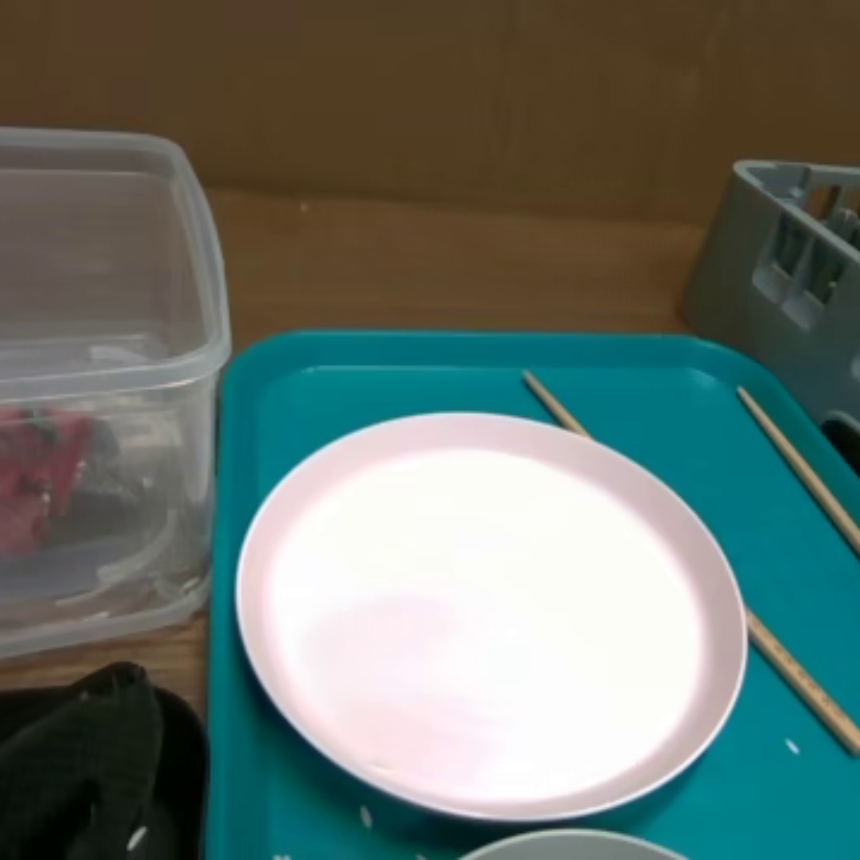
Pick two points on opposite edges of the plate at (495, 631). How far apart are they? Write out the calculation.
Real size ≈ 17.9 cm
Edges: (254, 523), (727, 712)
Apparent size = sqrt((727 - 254)^2 + (712 - 523)^2) = 509 px
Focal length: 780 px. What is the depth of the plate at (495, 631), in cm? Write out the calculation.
Distance = focal length * real size / apparent size = 780 * 17.9 / 509 = 27.4 cm
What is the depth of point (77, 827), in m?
0.08
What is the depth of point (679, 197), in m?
0.65
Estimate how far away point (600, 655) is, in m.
0.29
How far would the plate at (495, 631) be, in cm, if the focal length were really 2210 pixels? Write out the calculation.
Distance = focal length * real size / apparent size = 2210 * 17.9 / 509 = 77.7 cm
